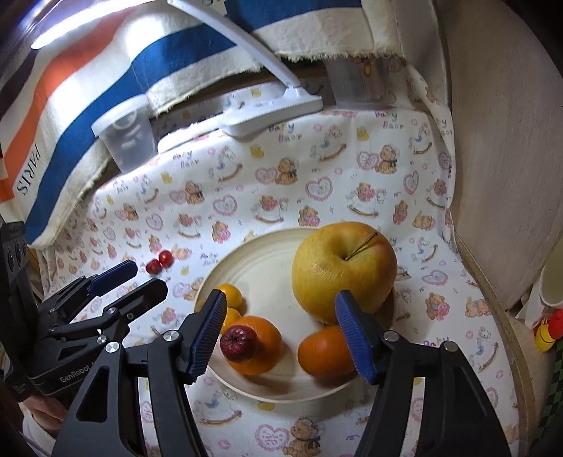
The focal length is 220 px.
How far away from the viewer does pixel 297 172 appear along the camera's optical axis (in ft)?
0.871

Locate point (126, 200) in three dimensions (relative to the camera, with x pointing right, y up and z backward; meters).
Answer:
(-0.251, 0.059, -0.279)

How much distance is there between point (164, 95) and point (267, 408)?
388 mm

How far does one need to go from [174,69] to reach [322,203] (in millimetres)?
287

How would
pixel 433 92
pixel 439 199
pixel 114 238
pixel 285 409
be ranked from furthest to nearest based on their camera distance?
1. pixel 114 238
2. pixel 439 199
3. pixel 433 92
4. pixel 285 409

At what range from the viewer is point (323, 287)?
0.473 ft

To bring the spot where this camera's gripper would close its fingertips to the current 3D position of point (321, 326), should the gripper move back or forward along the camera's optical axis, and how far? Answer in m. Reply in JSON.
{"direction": "forward", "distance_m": 0.056}

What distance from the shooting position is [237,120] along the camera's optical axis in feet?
0.702

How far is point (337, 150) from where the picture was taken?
247 mm

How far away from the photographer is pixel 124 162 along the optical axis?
0.843ft

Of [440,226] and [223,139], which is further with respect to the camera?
[440,226]

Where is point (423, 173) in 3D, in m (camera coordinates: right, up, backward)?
(0.197, 0.088, -0.244)

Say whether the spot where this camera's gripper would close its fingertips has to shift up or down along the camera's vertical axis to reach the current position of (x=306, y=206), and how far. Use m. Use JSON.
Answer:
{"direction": "up", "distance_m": 0.079}

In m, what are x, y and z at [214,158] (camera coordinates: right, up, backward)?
(-0.084, 0.099, -0.249)

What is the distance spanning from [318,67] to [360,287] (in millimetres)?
313

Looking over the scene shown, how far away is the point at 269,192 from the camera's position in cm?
28.4

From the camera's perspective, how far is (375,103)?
0.714ft

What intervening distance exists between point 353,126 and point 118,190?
1.165ft

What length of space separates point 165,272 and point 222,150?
0.650ft

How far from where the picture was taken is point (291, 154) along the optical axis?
0.816 feet

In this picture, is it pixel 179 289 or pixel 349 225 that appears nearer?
pixel 349 225

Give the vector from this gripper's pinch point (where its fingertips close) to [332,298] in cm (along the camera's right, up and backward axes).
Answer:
(3.4, -0.6, -1.2)

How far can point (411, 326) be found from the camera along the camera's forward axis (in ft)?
0.561

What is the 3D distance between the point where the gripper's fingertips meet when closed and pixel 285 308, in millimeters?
86

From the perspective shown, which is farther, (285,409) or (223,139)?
(223,139)

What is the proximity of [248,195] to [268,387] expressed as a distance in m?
0.232

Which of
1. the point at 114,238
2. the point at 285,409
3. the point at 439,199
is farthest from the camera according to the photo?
the point at 114,238
